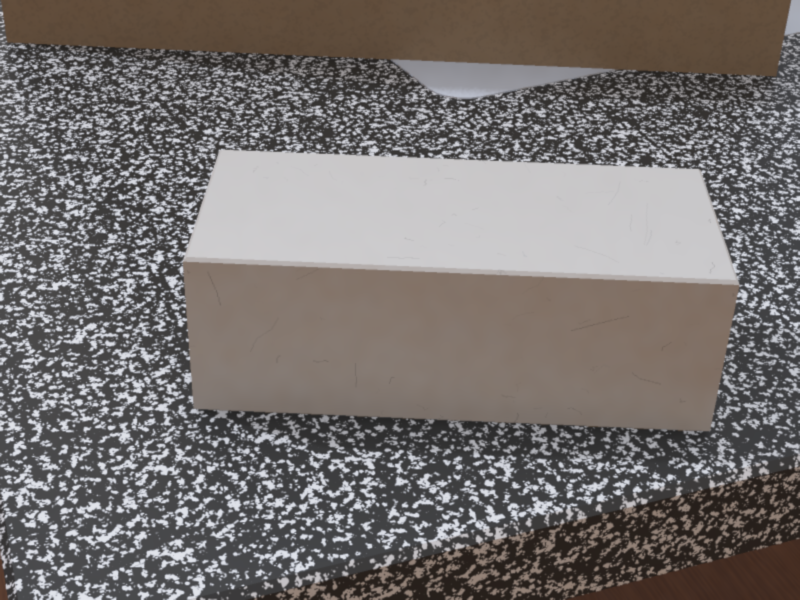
Operator: Estimate the distance between the camera and the box near 458,291.
1: 37.4 inches 2: 66.7 inches 3: 21.0 inches 4: 11.8 inches
Robot: 4
Operator: does the camera sit more than 20 inches from pixel 271,216
1: No 2: Yes
Robot: 1
Operator: Which has the larger distance to the camera, pixel 652,156 or pixel 423,197?
1: pixel 652,156 2: pixel 423,197
Robot: 1
Operator: Does pixel 511,344 appear deeper in the image than pixel 440,122?
1: No 2: Yes
Robot: 1
Operator: Let me know the depth of pixel 119,56.
1: 35.3 inches 2: 11.1 inches 3: 62.7 inches 4: 19.8 inches
Robot: 4
